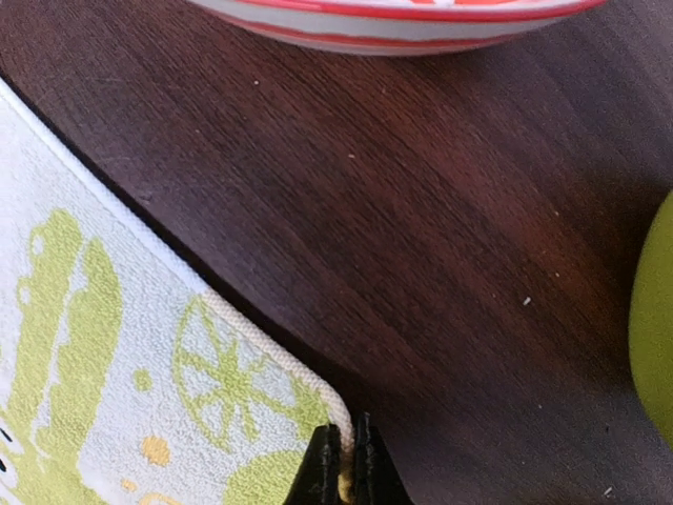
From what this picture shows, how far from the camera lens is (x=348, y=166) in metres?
0.096

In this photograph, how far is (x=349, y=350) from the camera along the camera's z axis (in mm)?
98

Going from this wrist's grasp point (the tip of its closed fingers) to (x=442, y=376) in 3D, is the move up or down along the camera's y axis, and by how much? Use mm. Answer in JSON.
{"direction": "up", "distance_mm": 18}

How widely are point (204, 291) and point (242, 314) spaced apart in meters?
0.013

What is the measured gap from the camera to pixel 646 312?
72 millimetres

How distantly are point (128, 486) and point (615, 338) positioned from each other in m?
0.187

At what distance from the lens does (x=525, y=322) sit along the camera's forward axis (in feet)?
0.316

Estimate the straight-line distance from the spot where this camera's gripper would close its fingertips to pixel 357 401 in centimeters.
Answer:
1.3

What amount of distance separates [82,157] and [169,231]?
0.152 feet

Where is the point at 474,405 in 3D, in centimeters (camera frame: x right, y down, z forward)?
(4.1, 4.8, 9.8)

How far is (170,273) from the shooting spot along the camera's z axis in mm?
96

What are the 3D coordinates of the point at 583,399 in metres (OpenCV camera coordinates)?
(0.084, 0.052, 0.097)

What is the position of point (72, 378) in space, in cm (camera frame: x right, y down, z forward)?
(-9.9, 4.7, 9.9)

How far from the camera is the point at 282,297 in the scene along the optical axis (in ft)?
0.321

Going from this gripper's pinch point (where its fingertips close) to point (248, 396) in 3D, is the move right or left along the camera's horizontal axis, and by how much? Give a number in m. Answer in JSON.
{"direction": "left", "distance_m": 0.029}

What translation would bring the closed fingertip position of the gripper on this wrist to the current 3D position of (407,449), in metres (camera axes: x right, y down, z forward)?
(0.019, 0.008, 0.007)

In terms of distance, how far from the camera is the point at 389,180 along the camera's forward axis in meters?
0.095

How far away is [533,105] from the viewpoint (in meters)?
0.093

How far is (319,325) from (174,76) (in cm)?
8.9

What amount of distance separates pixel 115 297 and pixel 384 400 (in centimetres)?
8.9

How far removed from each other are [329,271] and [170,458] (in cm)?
8.5

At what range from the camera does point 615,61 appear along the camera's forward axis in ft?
0.296
